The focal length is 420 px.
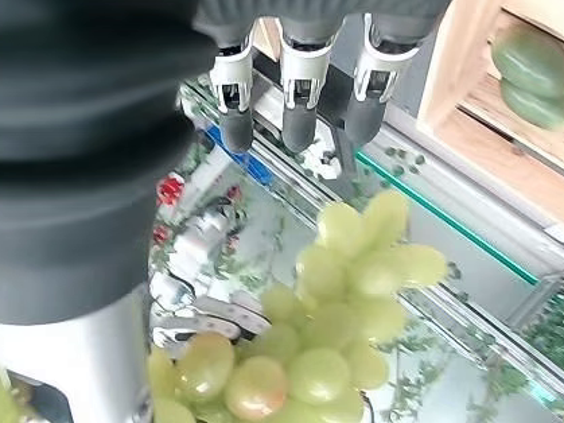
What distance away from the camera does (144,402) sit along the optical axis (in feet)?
0.266

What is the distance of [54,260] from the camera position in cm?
5.7

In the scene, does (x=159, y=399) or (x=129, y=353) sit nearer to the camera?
(x=129, y=353)

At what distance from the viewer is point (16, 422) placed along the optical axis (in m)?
0.111

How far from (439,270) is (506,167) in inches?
19.49

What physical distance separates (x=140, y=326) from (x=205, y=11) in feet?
0.189

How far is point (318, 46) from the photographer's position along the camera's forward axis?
159 millimetres

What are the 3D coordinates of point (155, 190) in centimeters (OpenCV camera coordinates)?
(-1.9, -0.3, 6.4)

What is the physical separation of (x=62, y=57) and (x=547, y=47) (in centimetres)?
54.9

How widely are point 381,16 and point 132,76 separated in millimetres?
85

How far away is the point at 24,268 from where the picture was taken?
0.056 meters

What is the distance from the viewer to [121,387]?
0.240ft

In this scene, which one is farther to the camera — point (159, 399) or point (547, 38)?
point (547, 38)

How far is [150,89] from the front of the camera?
0.054 meters

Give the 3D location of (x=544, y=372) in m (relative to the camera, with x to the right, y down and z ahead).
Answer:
(0.571, 0.355, 0.966)

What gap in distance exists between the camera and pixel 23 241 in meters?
0.054

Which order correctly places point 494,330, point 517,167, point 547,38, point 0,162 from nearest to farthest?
point 0,162, point 547,38, point 517,167, point 494,330

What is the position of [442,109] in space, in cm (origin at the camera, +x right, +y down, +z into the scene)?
(22.6, -14.3, 65.0)

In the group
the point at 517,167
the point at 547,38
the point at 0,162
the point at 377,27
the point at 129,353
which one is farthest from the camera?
the point at 517,167

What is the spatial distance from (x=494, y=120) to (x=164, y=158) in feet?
2.163

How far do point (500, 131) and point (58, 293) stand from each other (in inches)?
26.86

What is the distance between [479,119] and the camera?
654 mm

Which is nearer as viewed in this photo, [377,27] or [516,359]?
[377,27]
